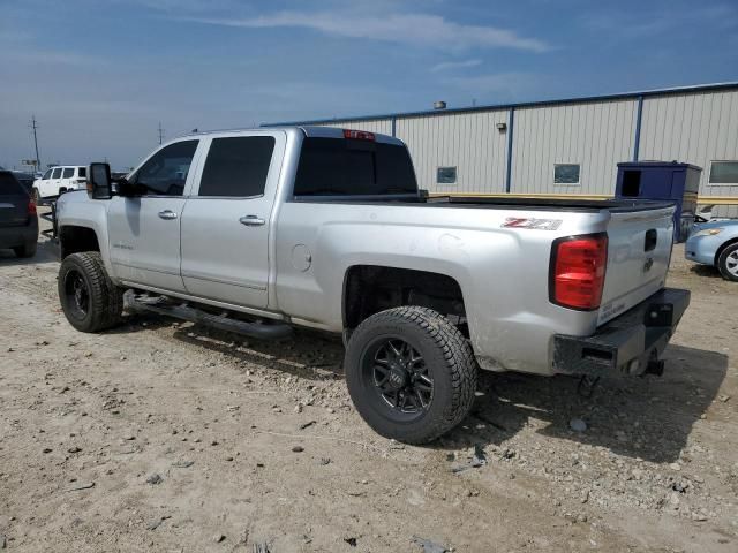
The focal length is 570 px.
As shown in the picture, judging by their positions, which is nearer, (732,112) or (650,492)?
(650,492)

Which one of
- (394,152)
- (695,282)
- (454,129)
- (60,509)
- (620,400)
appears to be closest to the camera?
(60,509)

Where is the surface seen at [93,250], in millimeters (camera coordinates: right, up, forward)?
(-3014, 284, 6297)

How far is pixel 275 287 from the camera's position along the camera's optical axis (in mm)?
4113

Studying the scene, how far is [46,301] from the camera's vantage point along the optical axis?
743 cm

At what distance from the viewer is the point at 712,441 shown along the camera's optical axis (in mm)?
3604

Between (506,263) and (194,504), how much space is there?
2.01 metres

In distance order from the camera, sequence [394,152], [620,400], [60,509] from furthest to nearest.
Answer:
[394,152] → [620,400] → [60,509]

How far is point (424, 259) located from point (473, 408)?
129cm

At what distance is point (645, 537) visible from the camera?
8.70 feet

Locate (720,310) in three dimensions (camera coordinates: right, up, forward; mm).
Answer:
(4371, -423, 7152)

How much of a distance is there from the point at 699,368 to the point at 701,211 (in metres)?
12.2

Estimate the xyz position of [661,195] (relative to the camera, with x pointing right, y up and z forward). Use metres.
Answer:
(6.81, 1.89, 13.38)

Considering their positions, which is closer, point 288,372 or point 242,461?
point 242,461

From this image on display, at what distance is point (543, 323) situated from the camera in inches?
117

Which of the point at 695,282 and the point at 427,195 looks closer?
the point at 427,195

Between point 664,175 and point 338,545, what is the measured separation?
43.5 feet

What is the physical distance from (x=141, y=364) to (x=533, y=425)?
326 cm

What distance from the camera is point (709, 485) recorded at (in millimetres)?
3092

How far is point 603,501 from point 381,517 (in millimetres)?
1151

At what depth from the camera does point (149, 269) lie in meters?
5.08

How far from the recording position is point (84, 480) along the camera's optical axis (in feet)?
10.1

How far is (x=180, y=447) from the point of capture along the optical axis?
3.46 metres
